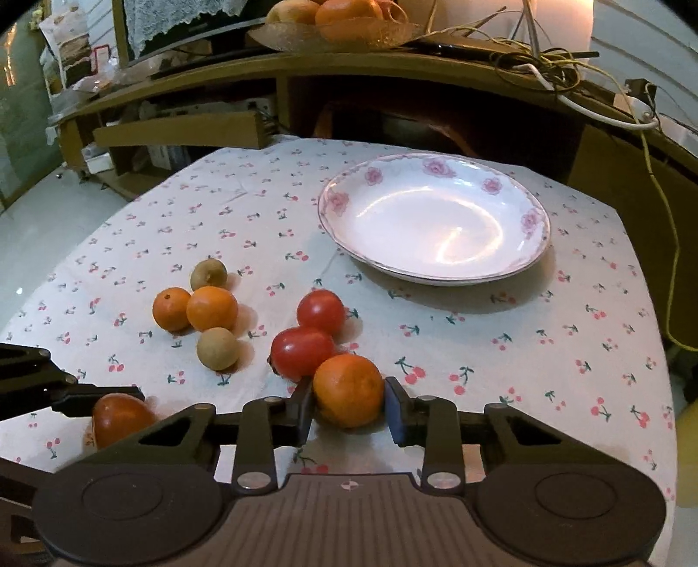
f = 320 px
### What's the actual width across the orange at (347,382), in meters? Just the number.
0.030

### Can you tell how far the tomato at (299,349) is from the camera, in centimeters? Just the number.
15.9

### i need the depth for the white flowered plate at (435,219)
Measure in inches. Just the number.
10.3

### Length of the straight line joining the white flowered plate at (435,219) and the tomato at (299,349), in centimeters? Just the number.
16.9

